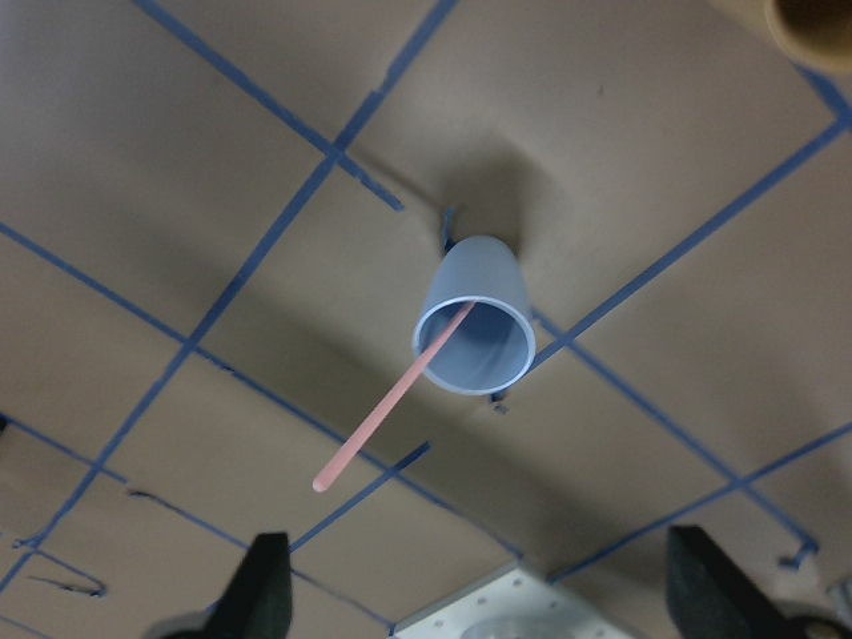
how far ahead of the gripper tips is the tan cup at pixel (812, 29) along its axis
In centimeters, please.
Approx. 15.7 centimeters.
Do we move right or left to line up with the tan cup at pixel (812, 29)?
Right for the tan cup at pixel (812, 29).
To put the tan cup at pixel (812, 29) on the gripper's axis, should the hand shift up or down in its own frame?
Go up.
